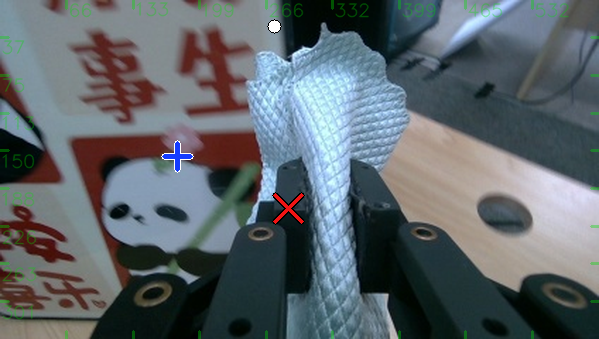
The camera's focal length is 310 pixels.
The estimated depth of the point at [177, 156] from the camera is 18.6 centimeters.
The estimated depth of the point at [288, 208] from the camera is 7.3 centimeters.
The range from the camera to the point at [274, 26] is 15.0 centimeters.
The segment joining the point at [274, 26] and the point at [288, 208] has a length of 11.1 centimeters.
